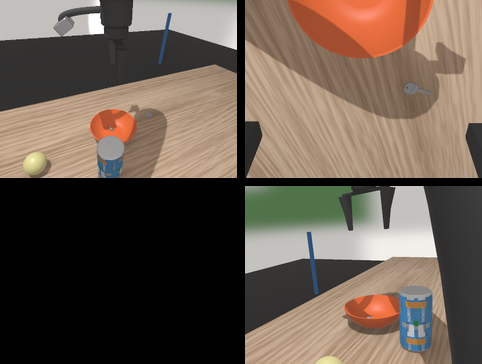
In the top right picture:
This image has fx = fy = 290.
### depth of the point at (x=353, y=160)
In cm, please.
54.9

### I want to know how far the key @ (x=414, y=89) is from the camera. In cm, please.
43.5

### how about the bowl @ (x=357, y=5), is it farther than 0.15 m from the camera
Yes

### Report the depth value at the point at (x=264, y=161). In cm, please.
56.0

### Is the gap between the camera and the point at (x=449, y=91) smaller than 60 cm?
Yes

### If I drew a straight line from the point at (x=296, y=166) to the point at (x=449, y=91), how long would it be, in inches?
12.9

